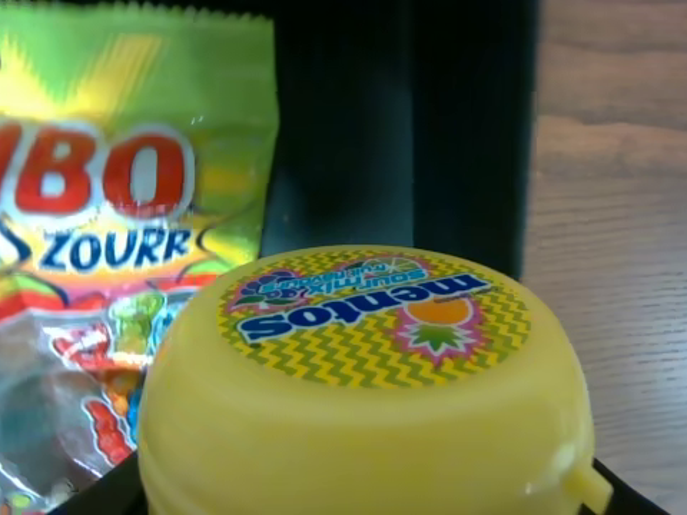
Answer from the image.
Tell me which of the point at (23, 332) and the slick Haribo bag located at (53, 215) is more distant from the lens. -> the point at (23, 332)
